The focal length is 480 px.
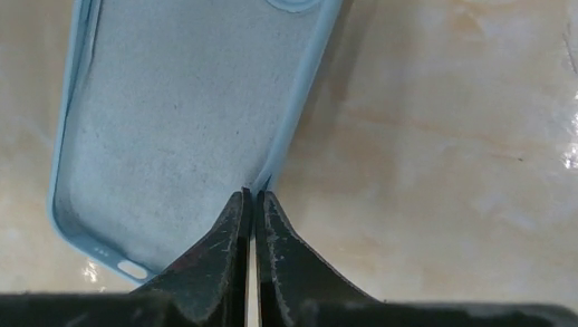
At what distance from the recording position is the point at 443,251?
15.6cm

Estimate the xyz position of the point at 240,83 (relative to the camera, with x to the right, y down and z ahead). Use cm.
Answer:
(-1.5, -2.5, 14.9)

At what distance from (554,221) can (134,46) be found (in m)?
0.139

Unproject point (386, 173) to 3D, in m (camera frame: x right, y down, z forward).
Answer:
(0.030, 0.003, 0.151)

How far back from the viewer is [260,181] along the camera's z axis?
0.156 metres

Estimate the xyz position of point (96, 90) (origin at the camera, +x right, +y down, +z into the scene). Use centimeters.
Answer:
(-6.8, -2.6, 16.7)

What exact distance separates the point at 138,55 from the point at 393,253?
0.350ft

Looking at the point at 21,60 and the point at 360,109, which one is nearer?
the point at 360,109

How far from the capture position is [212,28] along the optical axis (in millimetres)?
146

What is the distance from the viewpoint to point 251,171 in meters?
0.157

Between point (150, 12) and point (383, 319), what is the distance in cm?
14.0

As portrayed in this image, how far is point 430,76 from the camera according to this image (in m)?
0.135

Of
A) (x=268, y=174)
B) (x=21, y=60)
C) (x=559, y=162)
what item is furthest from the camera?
(x=21, y=60)

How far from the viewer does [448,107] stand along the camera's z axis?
0.137 metres

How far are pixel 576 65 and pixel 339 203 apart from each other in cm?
7.8

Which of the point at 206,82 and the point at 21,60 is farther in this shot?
the point at 21,60

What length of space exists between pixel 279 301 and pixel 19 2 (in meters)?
0.158

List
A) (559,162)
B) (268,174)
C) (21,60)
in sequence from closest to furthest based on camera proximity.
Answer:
(559,162) → (268,174) → (21,60)

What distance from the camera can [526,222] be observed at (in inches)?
5.67

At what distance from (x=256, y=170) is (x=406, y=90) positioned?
0.053 meters

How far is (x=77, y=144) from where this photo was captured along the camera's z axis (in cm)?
17.7

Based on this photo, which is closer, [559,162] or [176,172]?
[559,162]

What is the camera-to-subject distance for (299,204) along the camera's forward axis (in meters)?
0.166
